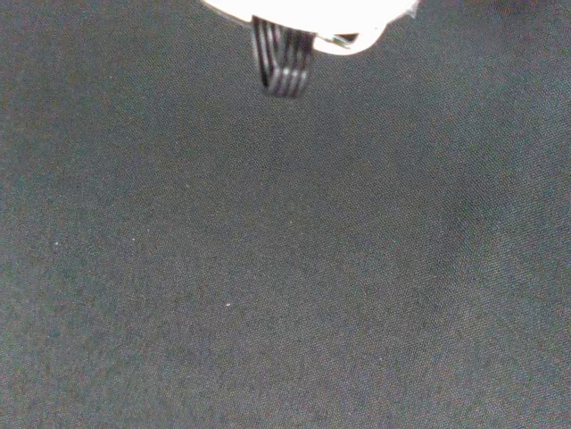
**Question:** Please tell me the depth of the surface at <114, 104> as seen from the camera. I need it in cm. Number only.
**Answer:** 21.3

**Question:** Can you tell how far the surface at <242, 56> is from the camera? I need it in cm. Number only.
**Answer:** 21.0

**Question:** Determine whether the surface at <182, 58> is located at a distance greater than 50 cm from the camera. Write 1 for yes and 0 for no.
**Answer:** 0

**Question:** In the actual world, the surface at <182, 58> is how far from the surface at <114, 104>? I need it in cm. Number only.
**Answer:** 3.2

**Question:** Please verify whether the lens is less than 9 cm from the surface at <225, 156>. Write 1 for yes and 0 for no.
**Answer:** 0

**Question:** What's the distance from my viewpoint to the surface at <500, 33>? I need it in cm. Number only.
**Answer:** 20.2

**Question:** I want to know how far the surface at <335, 206> is from the camera. I need it in cm. Number only.
**Answer:** 20.4

**Question:** The surface at <445, 352> — depth? I need it in cm. Number only.
**Answer:** 19.8

